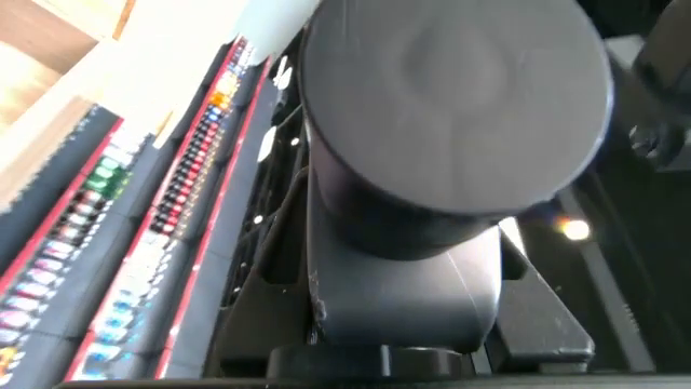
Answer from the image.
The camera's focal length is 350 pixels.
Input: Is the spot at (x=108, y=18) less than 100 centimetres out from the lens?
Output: Yep.
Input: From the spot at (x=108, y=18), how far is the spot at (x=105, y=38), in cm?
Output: 5.7 centimetres.
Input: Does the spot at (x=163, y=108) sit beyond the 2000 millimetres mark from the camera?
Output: Nope.
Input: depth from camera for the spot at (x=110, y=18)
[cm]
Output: 71.5 centimetres.
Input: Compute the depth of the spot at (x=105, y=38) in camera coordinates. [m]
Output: 0.691 metres.
